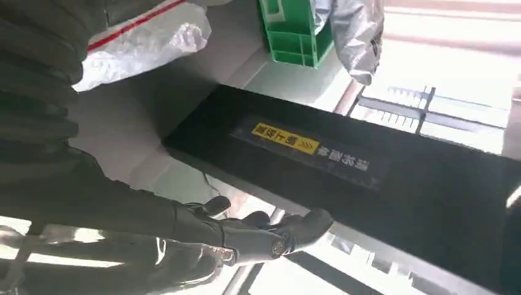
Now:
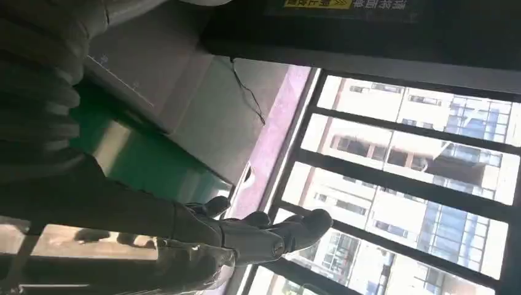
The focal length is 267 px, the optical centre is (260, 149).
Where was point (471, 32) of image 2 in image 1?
[431, 220]
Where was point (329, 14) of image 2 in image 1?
[292, 154]
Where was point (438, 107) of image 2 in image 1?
hidden
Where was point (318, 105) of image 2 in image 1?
hidden
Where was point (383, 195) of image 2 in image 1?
out of view
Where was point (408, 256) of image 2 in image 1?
out of view
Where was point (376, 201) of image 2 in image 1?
out of view
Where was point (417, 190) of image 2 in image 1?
out of view
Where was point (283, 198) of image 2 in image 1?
[250, 291]
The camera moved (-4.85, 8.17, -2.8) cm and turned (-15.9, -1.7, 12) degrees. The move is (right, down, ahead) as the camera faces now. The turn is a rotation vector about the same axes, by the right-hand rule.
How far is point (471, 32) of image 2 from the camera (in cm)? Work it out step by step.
Same point in image 1: (431, 220)
Lens distortion: small
Without the rotation = (431, 220) rotated by (15.9, 1.7, -12) degrees = (443, 108)
Disparity in y = 108 - 32 = 76 px
Pixels from centre = 108 - 149 = -41 px
Depth = (focal length * move down - pixels from centre * move ahead) / disparity = (267 * 8.17 - (-41) * (-2.8)) / 76 = (2181.39 - 114.8) / 76 = 2066.59 / 76 = 27.2 cm
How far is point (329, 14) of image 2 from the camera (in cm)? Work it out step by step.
Same point in image 1: (292, 154)
Lens distortion: small
Without the rotation = (292, 154) rotated by (15.9, 1.7, -12) degrees = (294, 71)
Disparity in y = 71 - 14 = 57 px
Pixels from centre = 71 - 149 = -78 px
Depth = (focal length * move down - pixels from centre * move ahead) / disparity = (267 * 8.17 - (-78) * (-2.8)) / 57 = (2181.39 - 218.4) / 57 = 1962.99 / 57 = 34.4 cm
